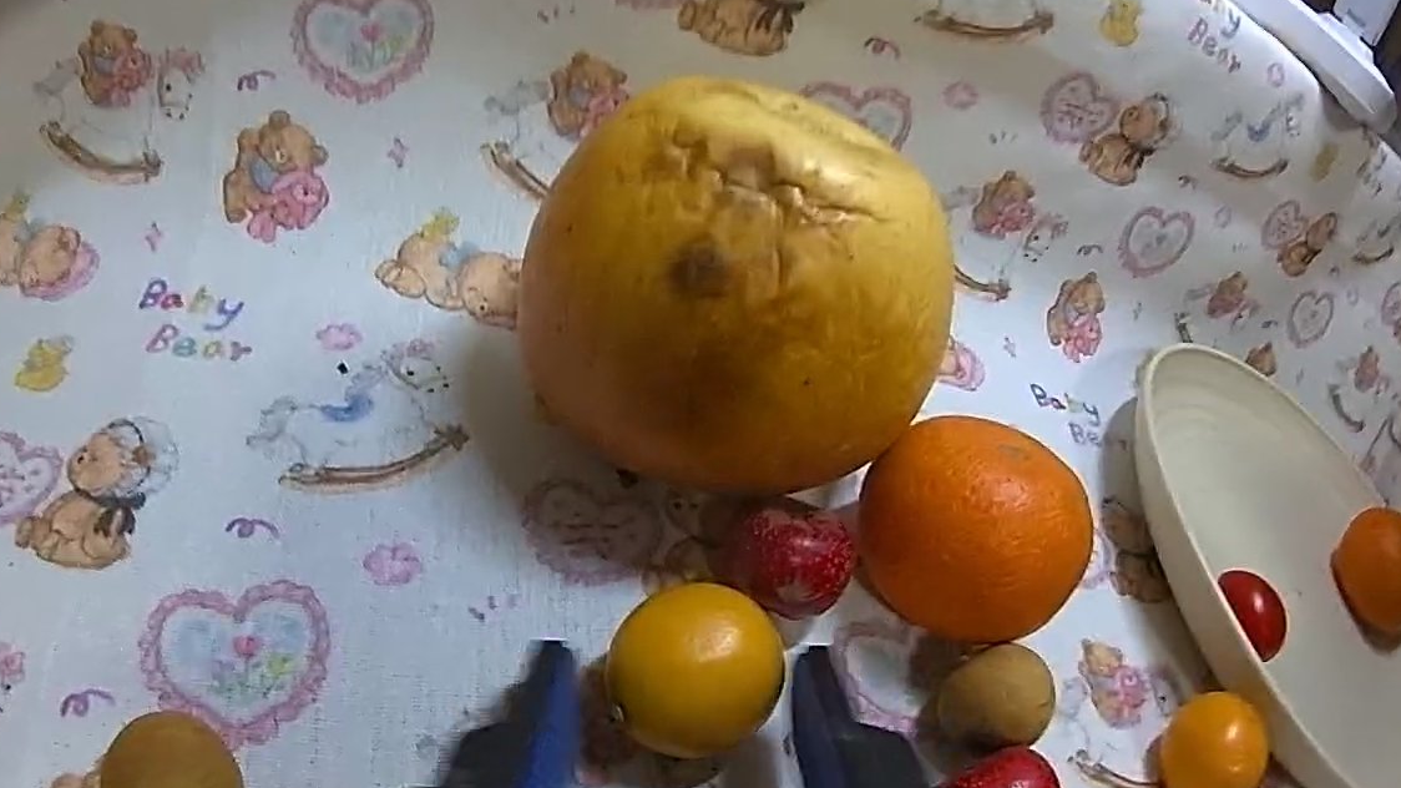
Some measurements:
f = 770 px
Suppose two copies of the orange at (974, 520) slid sideways at the same speed in opposite directions. Which way, left or right, is the one that exits the photo last going?

left

Does the orange at (974, 520) lie within pixel columns 0 to width / 2?

no

If an object at the centre and the cream plate at (1243, 481) were listed from left to right, would the cream plate at (1243, 481) be listed before or after the centre object?

after

